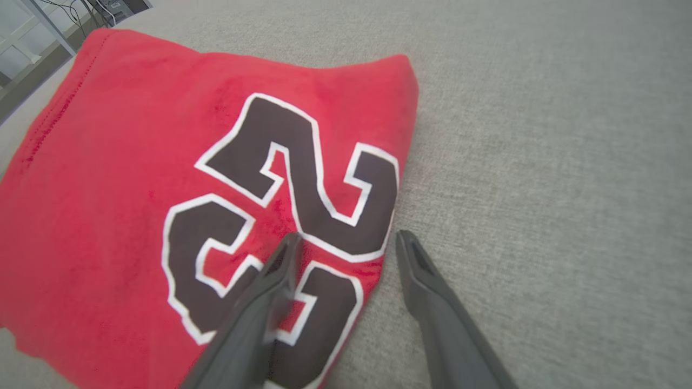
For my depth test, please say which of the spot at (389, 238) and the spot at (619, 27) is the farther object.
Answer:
The spot at (619, 27), by depth.
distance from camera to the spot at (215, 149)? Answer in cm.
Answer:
10.8 cm from the camera.
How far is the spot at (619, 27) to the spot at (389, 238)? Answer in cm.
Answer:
About 15.3 cm.
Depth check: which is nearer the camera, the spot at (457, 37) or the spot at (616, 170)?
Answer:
The closer one is the spot at (616, 170).
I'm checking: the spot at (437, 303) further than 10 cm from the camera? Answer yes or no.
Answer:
no
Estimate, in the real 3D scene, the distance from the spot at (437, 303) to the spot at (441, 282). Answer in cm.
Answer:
I get 0.8 cm.
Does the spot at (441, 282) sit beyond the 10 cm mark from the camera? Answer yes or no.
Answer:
no
